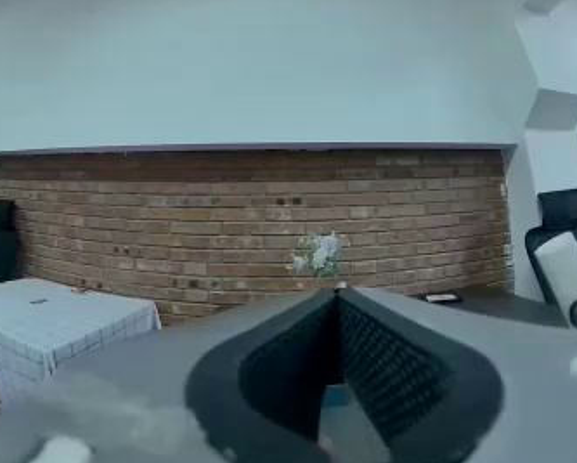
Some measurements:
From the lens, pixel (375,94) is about 91.5 cm away.
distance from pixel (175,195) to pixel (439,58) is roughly 135.7 cm
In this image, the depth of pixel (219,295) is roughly 111.8 cm.
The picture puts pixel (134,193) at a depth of 113.3 cm.
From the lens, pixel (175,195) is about 112.0 cm away.
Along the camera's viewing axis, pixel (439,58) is 88.4 cm out.
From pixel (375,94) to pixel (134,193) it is 115.3 cm.
